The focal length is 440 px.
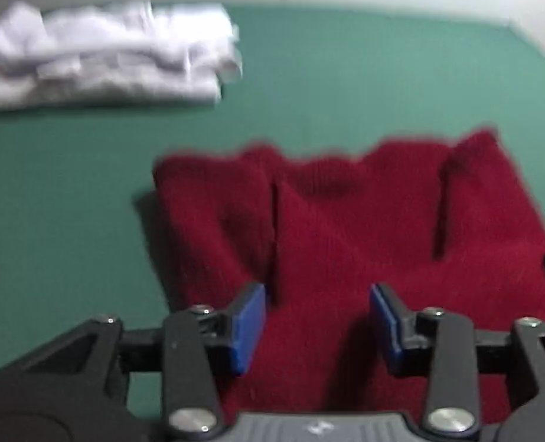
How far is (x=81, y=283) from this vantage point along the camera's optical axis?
24.5 centimetres

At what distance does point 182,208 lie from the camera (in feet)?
0.877

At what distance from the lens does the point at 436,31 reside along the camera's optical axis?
22.47 inches

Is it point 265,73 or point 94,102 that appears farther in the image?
point 265,73

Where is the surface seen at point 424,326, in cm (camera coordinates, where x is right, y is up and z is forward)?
(3.6, -2.6, 10.0)

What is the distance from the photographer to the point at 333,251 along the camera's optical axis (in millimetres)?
244

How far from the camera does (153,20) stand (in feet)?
1.311

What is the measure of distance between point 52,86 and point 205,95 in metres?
0.143

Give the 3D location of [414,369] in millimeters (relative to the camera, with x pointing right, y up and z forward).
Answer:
(32, -35, 95)

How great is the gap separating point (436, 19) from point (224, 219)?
54.7 cm

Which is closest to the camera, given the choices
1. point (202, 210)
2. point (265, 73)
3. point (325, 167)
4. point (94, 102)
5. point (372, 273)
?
point (372, 273)

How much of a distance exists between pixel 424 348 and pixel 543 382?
3.4 centimetres

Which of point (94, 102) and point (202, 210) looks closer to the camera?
point (202, 210)

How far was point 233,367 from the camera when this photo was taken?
0.099 meters

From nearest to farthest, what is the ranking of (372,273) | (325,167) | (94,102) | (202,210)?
(372,273) → (202,210) → (325,167) → (94,102)

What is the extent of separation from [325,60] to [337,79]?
0.135ft

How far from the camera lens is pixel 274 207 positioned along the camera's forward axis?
0.877ft

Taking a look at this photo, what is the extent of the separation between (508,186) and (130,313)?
0.269 m

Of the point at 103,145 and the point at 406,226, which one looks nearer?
the point at 406,226

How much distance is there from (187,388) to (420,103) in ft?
1.338

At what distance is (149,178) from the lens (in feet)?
1.027

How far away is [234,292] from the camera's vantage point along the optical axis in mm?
226

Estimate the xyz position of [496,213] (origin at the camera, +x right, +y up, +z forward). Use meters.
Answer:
(0.150, 0.003, 0.269)
